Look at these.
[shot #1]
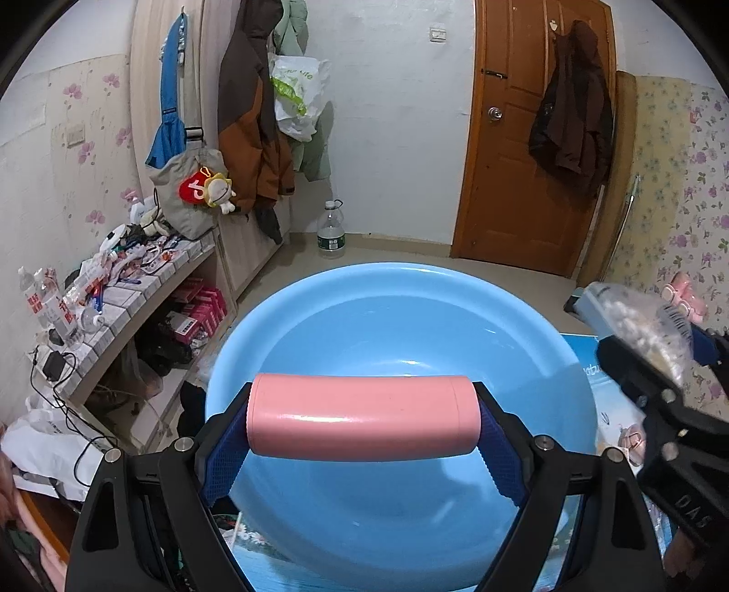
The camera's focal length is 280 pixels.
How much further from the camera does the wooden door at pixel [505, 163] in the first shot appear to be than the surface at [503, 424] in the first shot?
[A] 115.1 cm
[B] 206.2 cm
A
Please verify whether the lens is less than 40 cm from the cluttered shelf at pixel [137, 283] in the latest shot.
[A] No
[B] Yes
A
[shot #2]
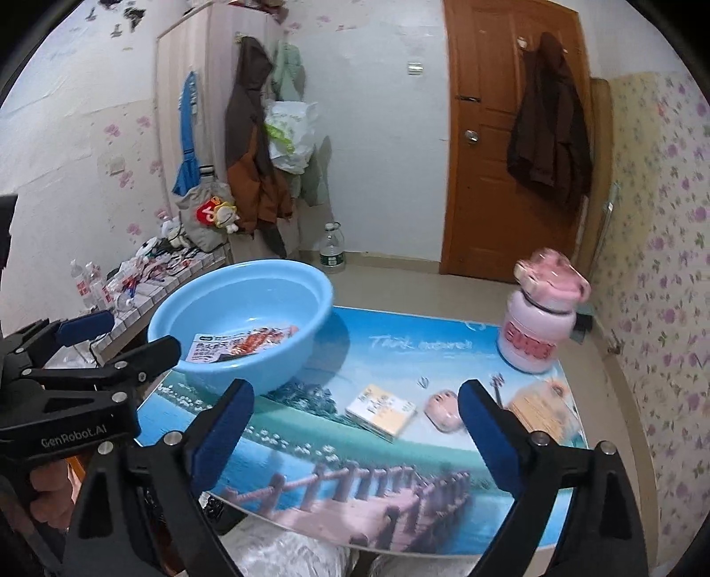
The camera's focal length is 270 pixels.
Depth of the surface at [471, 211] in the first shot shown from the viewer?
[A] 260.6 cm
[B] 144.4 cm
B
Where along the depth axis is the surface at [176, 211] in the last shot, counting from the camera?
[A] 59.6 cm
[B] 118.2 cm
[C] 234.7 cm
B
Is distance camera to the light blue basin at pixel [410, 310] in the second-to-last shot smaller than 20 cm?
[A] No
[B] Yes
A
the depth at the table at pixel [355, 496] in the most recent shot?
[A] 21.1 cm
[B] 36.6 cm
A
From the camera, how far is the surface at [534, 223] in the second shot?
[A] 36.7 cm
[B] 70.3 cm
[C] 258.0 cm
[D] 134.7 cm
D
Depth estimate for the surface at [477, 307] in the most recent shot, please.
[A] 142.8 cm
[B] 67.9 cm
A
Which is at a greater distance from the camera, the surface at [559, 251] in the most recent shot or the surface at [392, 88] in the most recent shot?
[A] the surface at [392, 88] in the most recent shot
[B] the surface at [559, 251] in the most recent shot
B
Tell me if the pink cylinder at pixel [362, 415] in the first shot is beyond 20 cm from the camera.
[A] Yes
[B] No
B
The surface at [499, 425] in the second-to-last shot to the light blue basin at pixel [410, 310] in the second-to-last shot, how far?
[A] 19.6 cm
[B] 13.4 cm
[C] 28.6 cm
A
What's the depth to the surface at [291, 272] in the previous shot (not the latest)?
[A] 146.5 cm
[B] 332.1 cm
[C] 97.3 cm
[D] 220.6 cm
A
